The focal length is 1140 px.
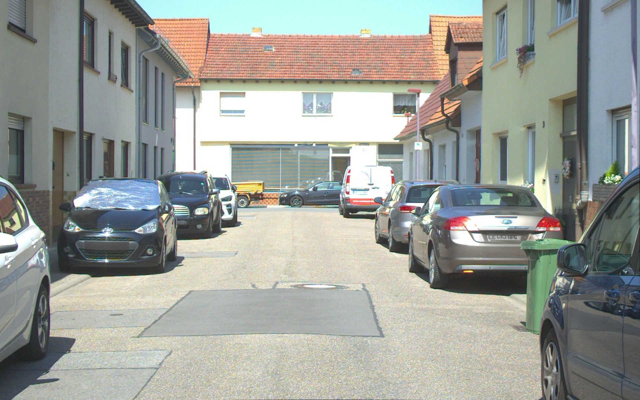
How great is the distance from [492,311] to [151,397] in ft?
20.6

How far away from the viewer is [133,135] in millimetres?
33165

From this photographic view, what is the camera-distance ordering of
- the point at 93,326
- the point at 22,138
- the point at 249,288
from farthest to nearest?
the point at 22,138
the point at 249,288
the point at 93,326

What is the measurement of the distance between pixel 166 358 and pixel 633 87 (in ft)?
31.2

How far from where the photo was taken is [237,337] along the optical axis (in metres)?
10.7

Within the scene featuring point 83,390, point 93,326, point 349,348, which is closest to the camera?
point 83,390

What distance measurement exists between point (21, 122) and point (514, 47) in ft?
40.1

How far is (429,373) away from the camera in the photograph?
8834 millimetres

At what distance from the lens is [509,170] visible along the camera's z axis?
90.1 ft

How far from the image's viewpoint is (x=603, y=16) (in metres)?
18.3

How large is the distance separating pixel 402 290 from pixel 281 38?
4891 cm

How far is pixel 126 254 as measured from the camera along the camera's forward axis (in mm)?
17600

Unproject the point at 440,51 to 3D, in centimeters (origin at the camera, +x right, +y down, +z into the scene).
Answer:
(662, -773, 6166)

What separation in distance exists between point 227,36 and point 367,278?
156 ft

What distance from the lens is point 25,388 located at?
8427 mm

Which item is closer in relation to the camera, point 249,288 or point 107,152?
point 249,288

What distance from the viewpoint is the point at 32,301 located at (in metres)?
8.67

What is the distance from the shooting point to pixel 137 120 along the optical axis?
111 feet

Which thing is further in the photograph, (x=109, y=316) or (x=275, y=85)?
(x=275, y=85)

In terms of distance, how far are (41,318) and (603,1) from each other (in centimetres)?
1211

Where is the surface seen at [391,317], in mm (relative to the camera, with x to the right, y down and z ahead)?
(788, 1293, 12273)

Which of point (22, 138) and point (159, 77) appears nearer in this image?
point (22, 138)

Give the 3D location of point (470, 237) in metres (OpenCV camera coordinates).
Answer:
(1.98, 0.53, 14.77)
